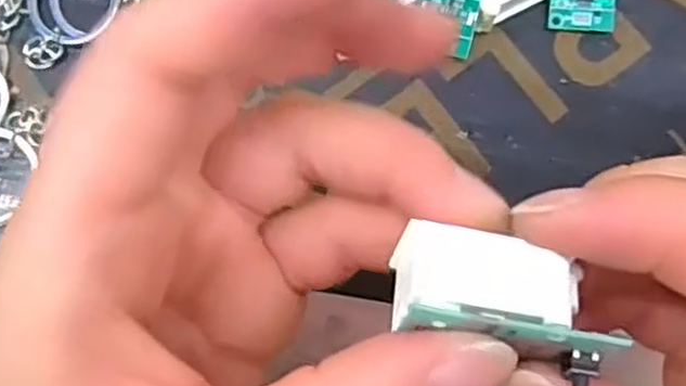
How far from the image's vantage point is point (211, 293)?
0.489 ft

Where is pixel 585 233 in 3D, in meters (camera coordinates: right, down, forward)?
(0.035, 0.006, 0.114)

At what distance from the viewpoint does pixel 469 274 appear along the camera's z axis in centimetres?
11.9

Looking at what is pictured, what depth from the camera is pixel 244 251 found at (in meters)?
0.149

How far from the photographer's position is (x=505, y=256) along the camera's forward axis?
0.120 metres

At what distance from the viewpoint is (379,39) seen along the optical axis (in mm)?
127

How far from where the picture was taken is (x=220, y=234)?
0.146 m

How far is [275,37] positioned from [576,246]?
0.179 feet

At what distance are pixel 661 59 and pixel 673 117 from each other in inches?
0.73

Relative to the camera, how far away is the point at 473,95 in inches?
9.40

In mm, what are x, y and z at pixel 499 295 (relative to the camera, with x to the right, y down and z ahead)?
(23, 15, 118)

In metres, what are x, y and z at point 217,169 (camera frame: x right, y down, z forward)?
(-0.024, -0.004, 0.145)

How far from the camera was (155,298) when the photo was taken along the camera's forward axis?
5.09 inches

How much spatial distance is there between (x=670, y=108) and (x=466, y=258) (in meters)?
0.147

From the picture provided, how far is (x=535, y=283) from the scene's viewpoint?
0.119 m
